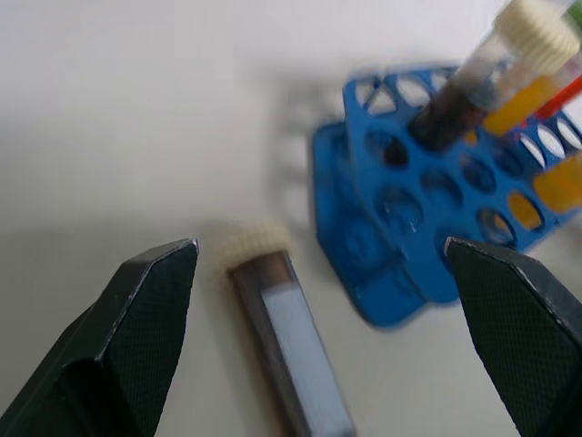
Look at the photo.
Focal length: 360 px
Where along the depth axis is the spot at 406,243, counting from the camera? 168 mm
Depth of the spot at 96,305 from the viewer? 64 mm
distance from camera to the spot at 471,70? 164 mm
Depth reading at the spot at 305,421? 134 mm
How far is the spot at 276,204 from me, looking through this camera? 200 mm
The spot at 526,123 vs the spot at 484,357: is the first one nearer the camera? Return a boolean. false
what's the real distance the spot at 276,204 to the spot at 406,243 72 mm
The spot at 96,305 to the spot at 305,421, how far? 101 mm
